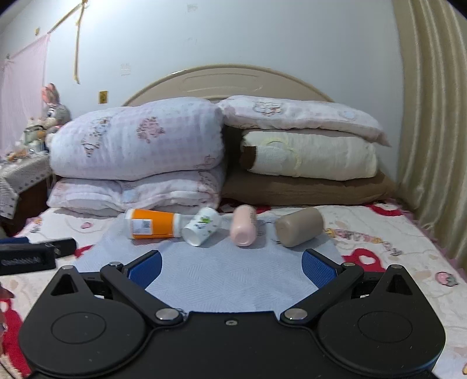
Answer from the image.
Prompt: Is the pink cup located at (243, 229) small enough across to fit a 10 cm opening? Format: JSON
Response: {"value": true}

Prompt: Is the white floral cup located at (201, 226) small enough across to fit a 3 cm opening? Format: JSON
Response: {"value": false}

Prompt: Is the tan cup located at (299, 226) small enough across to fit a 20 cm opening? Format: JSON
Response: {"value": true}

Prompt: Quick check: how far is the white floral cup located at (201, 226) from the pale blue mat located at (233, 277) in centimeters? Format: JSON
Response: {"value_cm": 14.5}

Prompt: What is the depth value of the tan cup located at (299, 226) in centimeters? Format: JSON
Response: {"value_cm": 46.6}

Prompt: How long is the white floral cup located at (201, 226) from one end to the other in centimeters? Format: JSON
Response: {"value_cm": 10.3}

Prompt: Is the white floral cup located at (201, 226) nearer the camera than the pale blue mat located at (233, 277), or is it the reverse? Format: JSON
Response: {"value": "pale blue mat"}

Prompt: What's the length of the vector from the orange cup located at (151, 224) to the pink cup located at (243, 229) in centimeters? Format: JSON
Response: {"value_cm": 21.8}

